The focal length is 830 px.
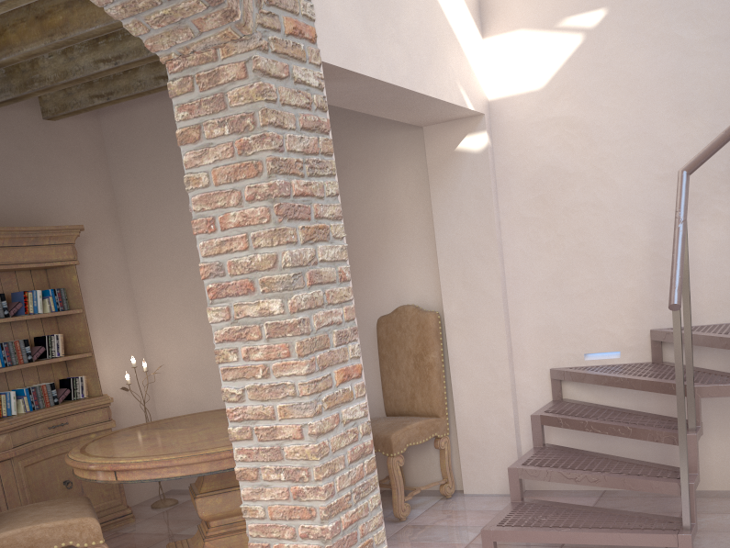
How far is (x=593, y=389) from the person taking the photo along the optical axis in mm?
4842

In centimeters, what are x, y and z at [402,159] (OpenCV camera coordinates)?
(23, -67, 535)

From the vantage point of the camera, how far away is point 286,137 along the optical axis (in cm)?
311

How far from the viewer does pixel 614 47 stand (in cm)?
474

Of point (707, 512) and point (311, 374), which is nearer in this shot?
point (311, 374)

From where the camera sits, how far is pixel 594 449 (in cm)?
485

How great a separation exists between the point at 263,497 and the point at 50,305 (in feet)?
9.56

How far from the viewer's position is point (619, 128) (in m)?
4.74

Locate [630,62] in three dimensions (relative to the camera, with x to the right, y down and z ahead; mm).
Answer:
(1404, -1087, 4703)

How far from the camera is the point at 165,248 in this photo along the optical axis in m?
6.27

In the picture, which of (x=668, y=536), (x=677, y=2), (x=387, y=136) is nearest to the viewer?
(x=668, y=536)

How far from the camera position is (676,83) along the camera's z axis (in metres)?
4.60

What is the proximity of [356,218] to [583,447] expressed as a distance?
2.03m

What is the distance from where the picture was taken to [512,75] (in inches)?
197

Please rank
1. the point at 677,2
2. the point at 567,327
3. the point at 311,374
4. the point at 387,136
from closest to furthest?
the point at 311,374 < the point at 677,2 < the point at 567,327 < the point at 387,136

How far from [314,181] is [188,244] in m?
3.12

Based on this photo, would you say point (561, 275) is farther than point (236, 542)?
Yes

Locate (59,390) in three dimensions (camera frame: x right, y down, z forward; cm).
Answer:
(-200, 76, 552)

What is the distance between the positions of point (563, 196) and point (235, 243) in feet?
7.89

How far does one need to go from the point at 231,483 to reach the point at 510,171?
7.83ft

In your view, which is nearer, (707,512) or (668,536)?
(668,536)

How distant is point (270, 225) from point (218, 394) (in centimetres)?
335

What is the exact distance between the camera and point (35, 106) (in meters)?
5.96
